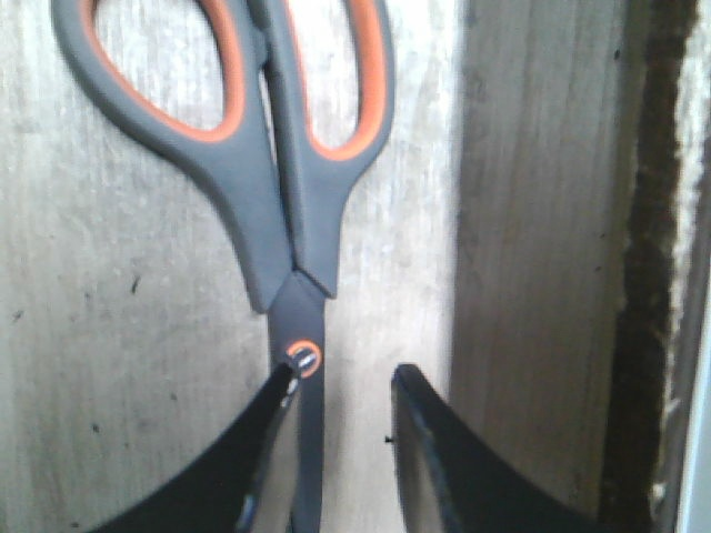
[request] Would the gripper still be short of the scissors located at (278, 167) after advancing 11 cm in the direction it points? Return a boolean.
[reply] false
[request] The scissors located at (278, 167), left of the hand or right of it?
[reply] left
